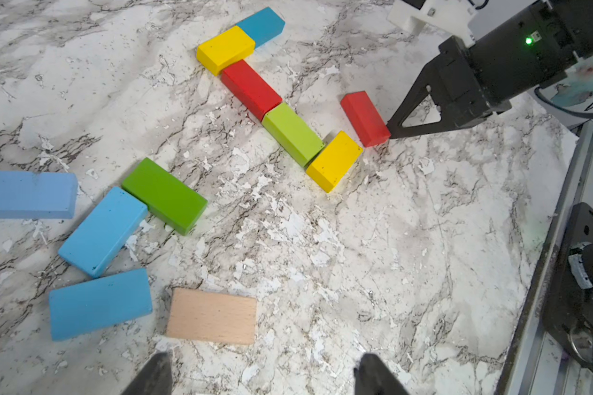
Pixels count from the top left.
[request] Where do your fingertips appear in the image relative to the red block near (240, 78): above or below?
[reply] below
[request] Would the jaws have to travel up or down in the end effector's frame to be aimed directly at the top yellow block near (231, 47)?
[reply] up
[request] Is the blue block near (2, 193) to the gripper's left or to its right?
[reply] left
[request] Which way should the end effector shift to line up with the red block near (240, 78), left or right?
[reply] left
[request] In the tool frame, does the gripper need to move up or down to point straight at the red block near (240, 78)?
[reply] up
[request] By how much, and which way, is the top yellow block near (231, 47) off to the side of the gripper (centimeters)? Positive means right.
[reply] -3.2
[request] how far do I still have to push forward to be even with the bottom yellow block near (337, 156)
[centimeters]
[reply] 22.9
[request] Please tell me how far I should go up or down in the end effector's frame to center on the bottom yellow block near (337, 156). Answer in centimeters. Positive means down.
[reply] +2.8
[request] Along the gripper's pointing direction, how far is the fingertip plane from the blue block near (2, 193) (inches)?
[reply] 4.9
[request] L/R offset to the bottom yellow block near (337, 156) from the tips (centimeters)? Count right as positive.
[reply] +7.5
